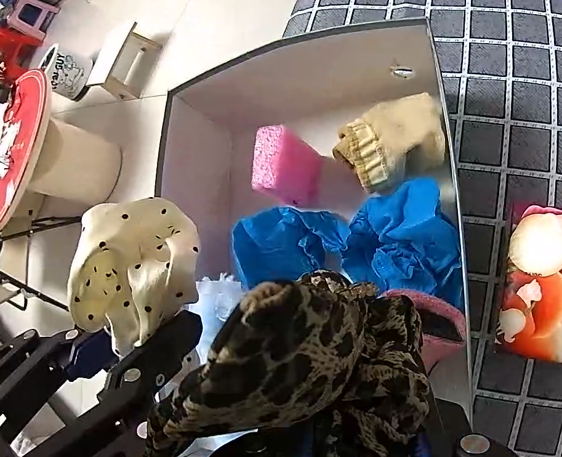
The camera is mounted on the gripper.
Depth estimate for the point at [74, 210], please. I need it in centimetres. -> 145.6 cm
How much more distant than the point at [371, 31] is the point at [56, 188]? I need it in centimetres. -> 97.8 cm
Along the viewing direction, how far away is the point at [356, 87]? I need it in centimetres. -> 27.8 cm
